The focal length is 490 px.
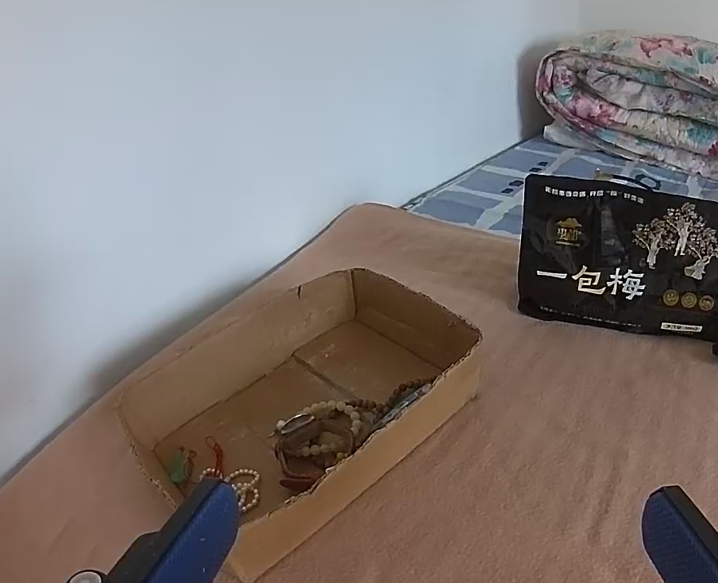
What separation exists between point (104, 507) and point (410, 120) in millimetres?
700

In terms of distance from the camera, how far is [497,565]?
262 mm

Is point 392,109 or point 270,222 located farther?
point 392,109

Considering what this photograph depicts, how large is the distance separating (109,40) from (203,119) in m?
0.145

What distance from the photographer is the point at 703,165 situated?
34.98 inches

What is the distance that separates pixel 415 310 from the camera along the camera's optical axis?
42.8cm

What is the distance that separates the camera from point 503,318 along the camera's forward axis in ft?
1.602

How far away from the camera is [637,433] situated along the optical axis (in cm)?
33.3

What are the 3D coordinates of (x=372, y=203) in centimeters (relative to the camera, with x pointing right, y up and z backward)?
(1.7, 13.0, -71.6)

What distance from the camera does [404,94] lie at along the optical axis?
747mm

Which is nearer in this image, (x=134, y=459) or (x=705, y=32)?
(x=134, y=459)

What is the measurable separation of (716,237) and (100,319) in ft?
2.021

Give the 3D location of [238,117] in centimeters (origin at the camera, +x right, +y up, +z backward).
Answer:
(-14.2, 19.9, -52.6)

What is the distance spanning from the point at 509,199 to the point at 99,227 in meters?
0.637

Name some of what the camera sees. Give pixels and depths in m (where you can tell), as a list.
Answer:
- black snack bag [631, 264]: 0.423 m
- folded floral quilt [677, 106]: 0.870 m
- white pearl string [244, 488]
- green pendant [186, 461]: 0.354 m

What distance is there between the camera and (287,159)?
60.5cm

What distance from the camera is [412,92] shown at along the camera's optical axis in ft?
2.497

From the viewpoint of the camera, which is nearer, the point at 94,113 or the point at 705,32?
the point at 94,113
